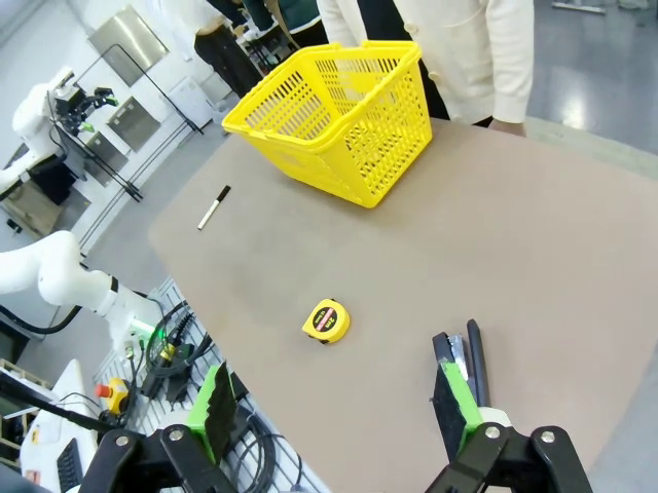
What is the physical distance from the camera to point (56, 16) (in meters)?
2.571

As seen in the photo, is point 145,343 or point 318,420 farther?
point 145,343

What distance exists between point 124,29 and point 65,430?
404.2cm

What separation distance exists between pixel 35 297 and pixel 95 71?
280.6 cm

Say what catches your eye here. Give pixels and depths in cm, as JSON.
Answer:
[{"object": "tape measure", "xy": [326, 321], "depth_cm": 51.8}]

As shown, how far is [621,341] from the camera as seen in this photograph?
0.318 m

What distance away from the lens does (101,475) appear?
68 millimetres

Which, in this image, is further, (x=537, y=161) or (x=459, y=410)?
(x=537, y=161)

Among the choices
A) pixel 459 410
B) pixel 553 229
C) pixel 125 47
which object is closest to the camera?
pixel 459 410

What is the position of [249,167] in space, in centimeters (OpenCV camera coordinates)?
(-20.7, -22.6, 93.5)

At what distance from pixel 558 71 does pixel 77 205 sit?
4.934 m

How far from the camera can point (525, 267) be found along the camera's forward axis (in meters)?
0.432

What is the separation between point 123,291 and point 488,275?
35.89 inches

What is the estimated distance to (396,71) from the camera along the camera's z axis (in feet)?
1.576

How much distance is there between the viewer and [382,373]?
17.95 inches

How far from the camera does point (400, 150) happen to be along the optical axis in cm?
58.9

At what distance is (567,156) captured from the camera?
1.567 feet

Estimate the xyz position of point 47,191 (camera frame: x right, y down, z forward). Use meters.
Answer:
(-3.273, -0.743, 3.425)
